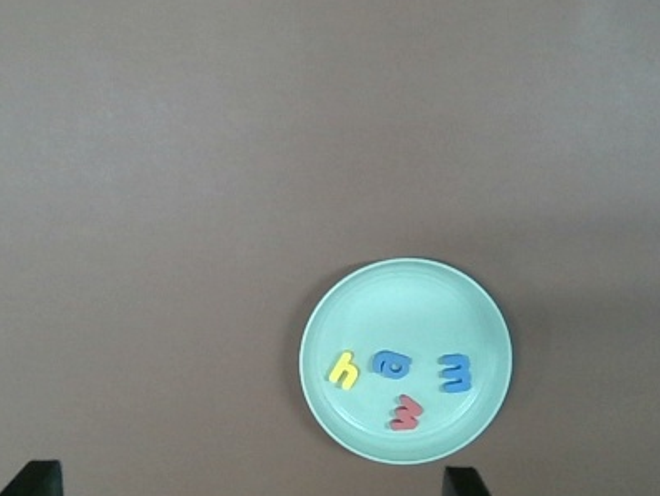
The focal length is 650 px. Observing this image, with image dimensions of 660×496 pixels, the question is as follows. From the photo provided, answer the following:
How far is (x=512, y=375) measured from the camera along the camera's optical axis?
640 mm

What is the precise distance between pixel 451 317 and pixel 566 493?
8.61 inches

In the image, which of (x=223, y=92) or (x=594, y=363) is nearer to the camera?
(x=223, y=92)

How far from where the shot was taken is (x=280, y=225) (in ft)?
2.020

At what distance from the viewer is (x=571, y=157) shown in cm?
62.0

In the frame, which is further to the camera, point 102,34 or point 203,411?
point 203,411

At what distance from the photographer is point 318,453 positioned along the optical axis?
2.103ft

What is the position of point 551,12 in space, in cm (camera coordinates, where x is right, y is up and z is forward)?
(20.3, 21.7, 60.6)

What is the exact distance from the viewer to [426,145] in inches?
24.16

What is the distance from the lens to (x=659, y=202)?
628mm

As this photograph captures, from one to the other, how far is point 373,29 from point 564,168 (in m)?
0.223

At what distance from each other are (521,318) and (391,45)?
0.288 metres

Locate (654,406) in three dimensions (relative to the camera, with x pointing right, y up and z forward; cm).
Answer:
(32.0, -15.7, 64.9)

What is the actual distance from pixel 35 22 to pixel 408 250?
0.411 m

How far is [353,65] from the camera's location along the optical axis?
0.603m

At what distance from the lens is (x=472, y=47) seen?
60.6 centimetres

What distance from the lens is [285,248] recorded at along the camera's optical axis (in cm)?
61.8

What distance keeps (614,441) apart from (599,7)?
418mm

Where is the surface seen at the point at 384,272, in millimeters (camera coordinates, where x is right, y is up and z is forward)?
(51, -23, 614)

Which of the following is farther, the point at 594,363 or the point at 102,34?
the point at 594,363

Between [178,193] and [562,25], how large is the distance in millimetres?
391
